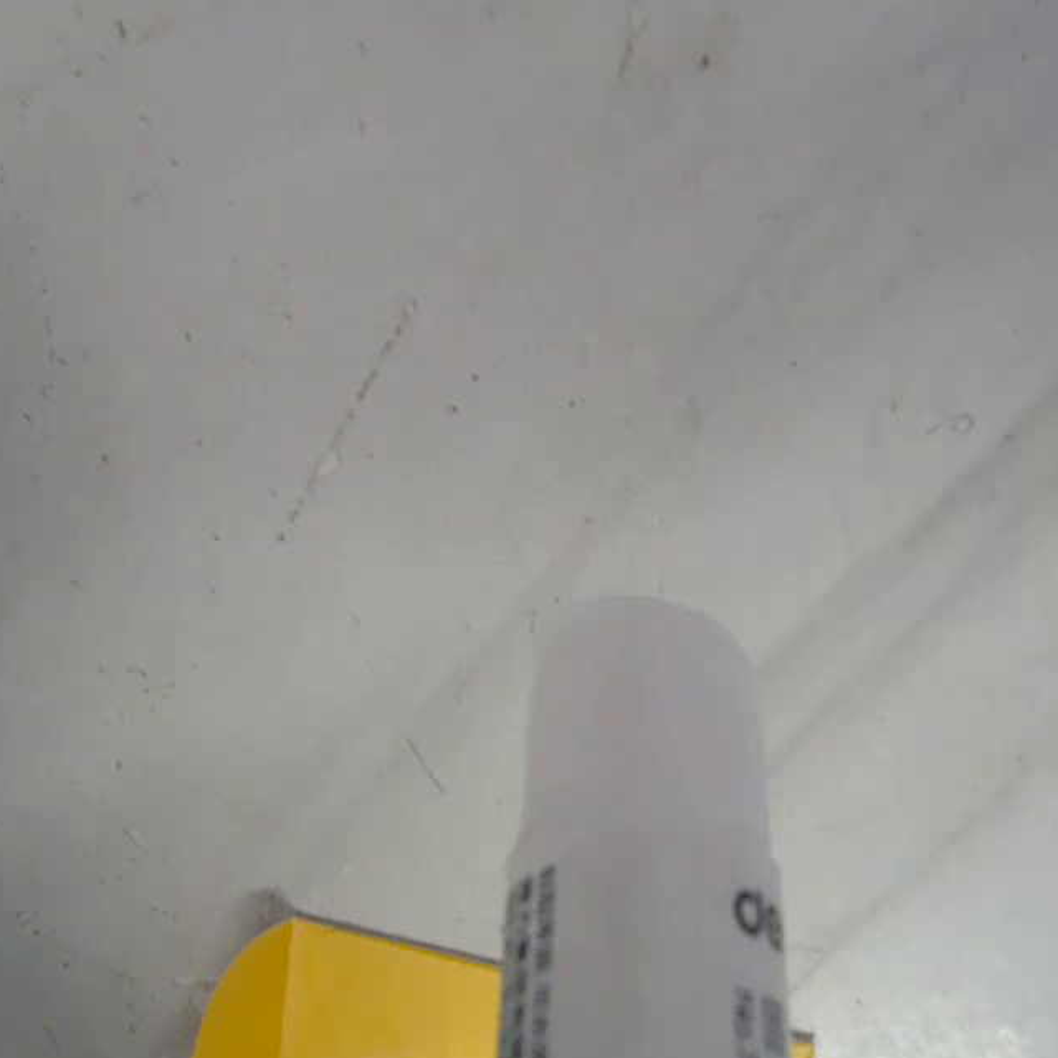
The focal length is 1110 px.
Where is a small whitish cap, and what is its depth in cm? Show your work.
Pixel: (645, 700)
Edges: (530, 721), (760, 719)
Span in the image = √((760 - 530)² + (721 - 719)²) = 230 px
Actual span ≈ 2.2 cm
Depth = focal length × actual span / span in the image = 1110 × 2.2 / 230 = 10.6 cm
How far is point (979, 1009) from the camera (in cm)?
20.8
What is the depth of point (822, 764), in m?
0.211
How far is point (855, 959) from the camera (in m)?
0.212
